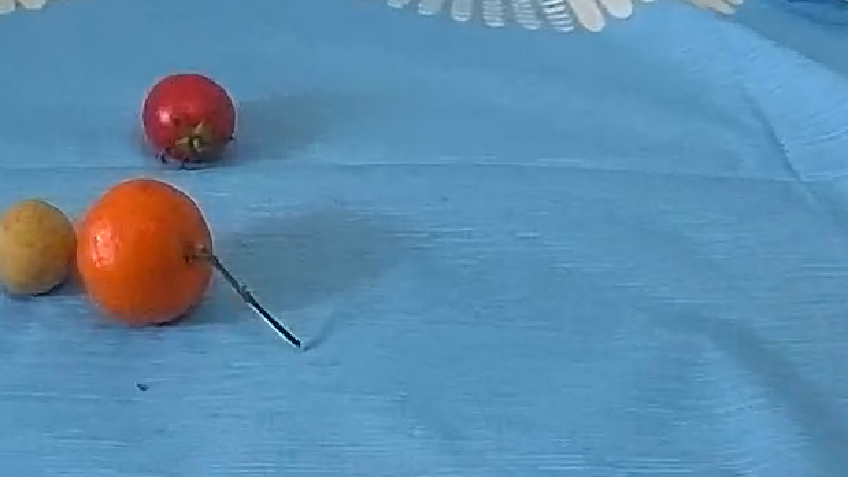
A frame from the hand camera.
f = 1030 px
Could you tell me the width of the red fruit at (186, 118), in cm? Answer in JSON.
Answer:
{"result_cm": 3.0}
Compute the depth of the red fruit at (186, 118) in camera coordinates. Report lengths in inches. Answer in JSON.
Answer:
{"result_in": 12.5}
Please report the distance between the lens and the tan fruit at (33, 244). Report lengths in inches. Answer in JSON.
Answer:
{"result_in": 10.7}
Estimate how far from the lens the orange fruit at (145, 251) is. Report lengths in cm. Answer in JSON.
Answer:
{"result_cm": 25.7}
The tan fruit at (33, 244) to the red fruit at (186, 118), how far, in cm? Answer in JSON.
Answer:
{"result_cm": 7.3}
